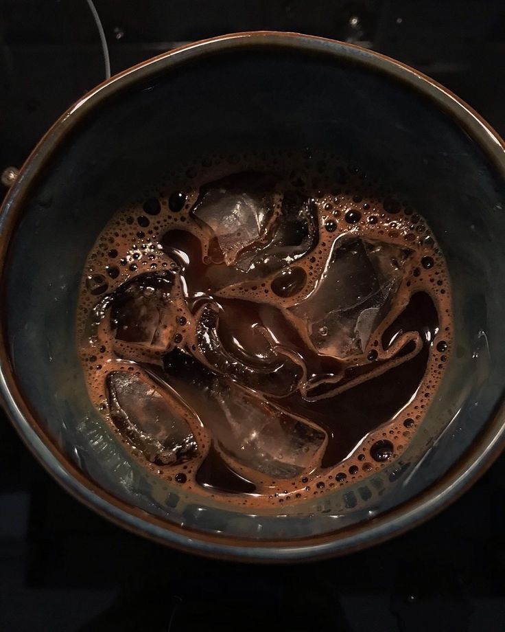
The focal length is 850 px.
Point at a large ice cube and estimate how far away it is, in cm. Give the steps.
Location: (247, 422)
Edges: (165, 367), (315, 466)
Apparent size = sqrt((315 - 165)**2 + (466 - 367)**2) = 180 px
True size ~ 3.8 cm
Distance from the camera = focal length * true size / apparent size = 850 * 3.8 / 180 = 17.9 cm
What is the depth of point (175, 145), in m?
0.174
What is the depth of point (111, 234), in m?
0.179
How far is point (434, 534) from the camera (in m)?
0.176
